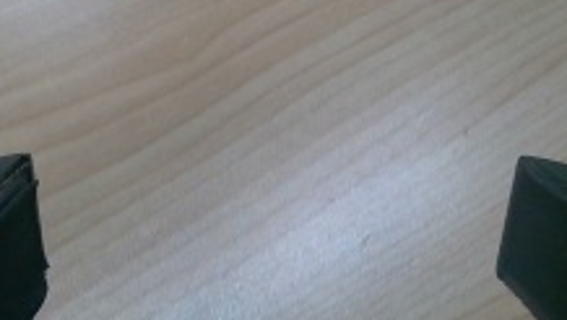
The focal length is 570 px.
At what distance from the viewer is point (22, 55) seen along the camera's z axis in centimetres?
17.4

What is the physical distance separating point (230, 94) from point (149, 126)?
2.7cm

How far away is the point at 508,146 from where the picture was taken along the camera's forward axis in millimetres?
173

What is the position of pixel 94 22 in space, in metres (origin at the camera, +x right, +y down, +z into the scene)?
(-0.063, -0.046, 0.185)

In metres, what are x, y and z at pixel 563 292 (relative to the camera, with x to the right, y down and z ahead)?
(0.043, 0.021, 0.090)

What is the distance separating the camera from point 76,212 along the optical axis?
0.15 metres

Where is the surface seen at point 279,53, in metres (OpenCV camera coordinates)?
(-0.002, -0.034, 0.185)

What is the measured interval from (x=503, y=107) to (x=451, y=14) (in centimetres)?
4.2

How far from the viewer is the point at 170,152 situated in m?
0.16

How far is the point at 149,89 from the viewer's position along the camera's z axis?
0.17 m

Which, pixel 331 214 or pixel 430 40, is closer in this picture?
pixel 331 214

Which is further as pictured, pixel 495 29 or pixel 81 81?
pixel 495 29

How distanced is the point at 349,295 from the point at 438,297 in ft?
0.07

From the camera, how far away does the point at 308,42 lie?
0.19m

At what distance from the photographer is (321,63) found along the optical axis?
0.606 feet

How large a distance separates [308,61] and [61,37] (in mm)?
80

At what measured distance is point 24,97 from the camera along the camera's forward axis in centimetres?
16.6

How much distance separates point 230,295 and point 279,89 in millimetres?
68

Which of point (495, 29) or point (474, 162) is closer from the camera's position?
point (474, 162)

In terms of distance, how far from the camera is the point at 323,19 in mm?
196

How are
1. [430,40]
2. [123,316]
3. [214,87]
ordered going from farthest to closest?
[430,40] → [214,87] → [123,316]

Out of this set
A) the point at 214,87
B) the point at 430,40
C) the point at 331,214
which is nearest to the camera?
the point at 331,214
